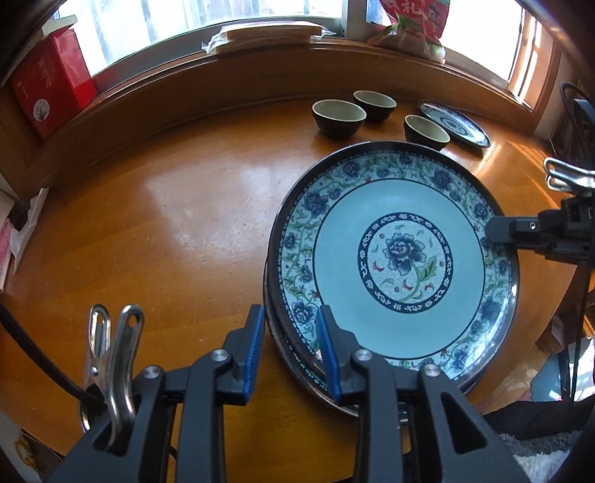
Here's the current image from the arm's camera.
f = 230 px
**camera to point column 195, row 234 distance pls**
Approx. 17.4 cm.

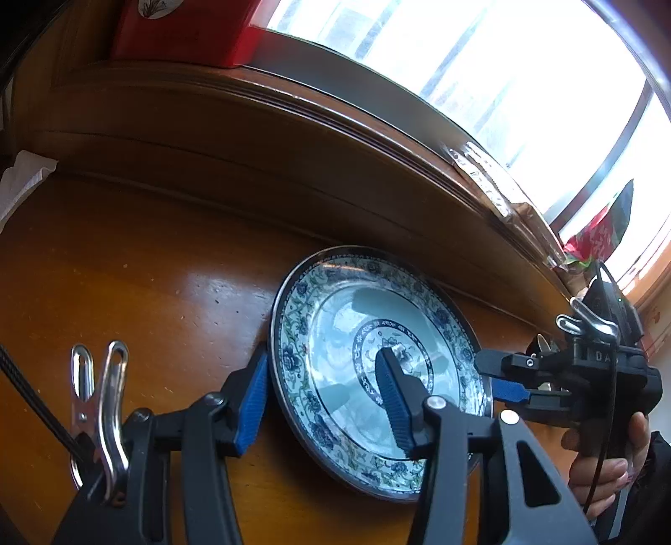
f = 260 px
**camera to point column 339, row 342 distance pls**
Approx. 14.3 cm.

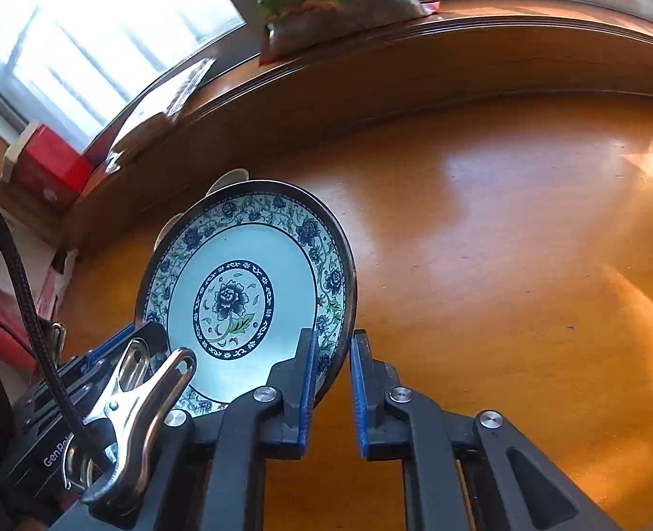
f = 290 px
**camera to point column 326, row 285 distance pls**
Approx. 13.6 cm.

